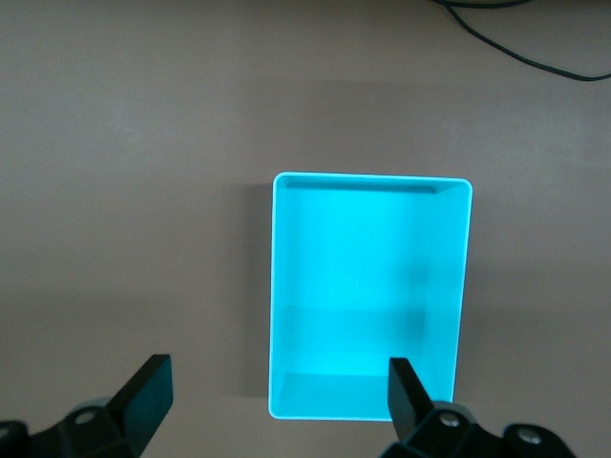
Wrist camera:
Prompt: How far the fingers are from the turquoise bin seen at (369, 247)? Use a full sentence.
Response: The distance from the fingertips to the turquoise bin seen at (369, 247) is 41 cm.

